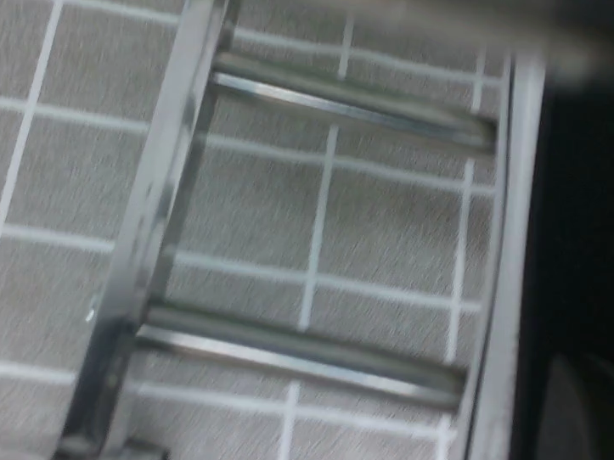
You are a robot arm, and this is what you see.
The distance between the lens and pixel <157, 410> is 221 millimetres.
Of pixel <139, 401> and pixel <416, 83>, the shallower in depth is pixel <139, 401>.
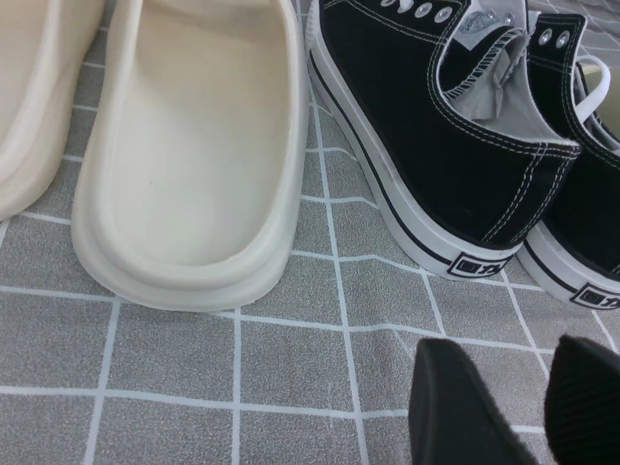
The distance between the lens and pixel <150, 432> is 194 millimetres.
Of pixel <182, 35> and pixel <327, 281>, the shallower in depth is pixel <327, 281>.
